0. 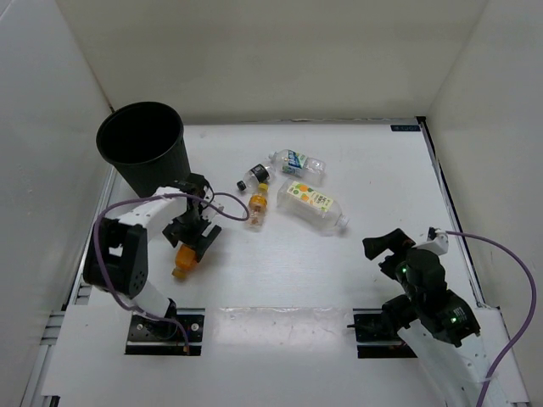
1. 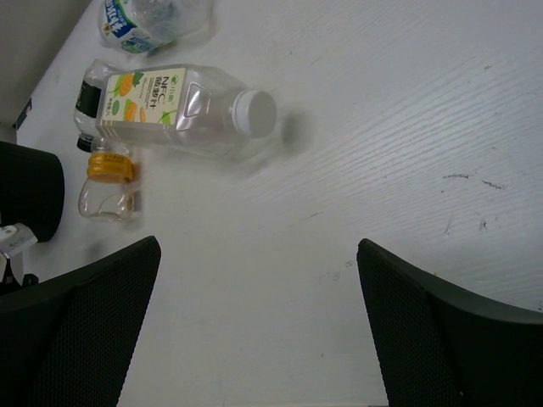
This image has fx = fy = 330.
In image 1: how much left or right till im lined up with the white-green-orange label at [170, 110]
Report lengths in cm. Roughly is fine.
Looks like 8 centimeters left.
